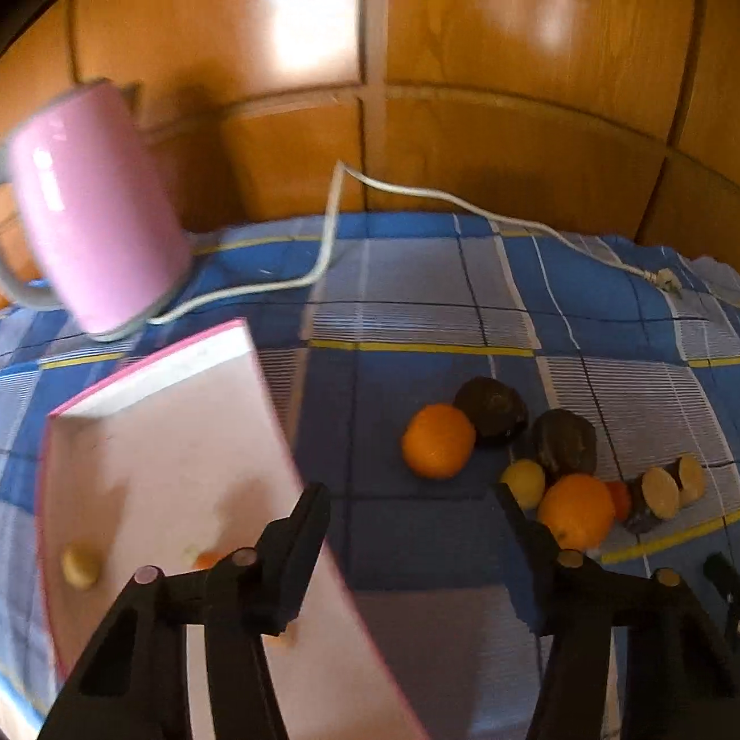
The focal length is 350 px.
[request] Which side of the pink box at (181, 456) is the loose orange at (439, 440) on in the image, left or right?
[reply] Right
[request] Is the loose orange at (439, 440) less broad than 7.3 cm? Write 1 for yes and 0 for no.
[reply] 1
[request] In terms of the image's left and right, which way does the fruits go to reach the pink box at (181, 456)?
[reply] Left
